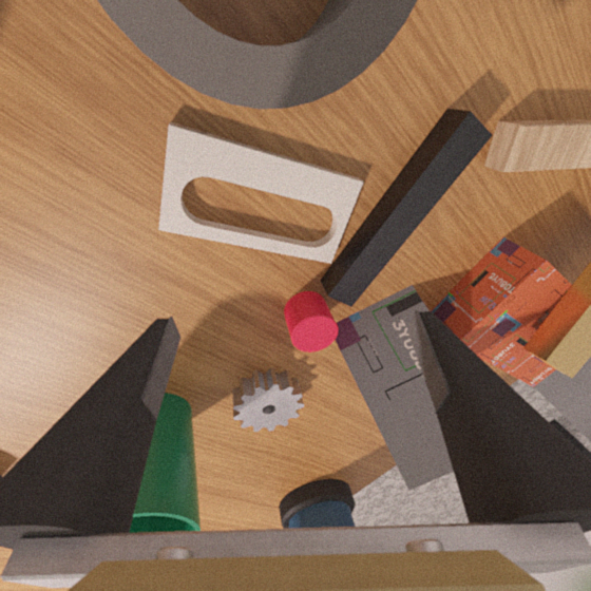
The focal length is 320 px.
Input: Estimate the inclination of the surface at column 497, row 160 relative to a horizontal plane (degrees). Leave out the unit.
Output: 90
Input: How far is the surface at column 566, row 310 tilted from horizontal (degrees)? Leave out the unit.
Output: 90
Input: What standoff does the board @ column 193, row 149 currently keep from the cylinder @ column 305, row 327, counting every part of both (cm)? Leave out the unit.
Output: 2.6
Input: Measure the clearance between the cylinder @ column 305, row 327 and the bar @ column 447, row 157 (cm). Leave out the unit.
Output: 0.9
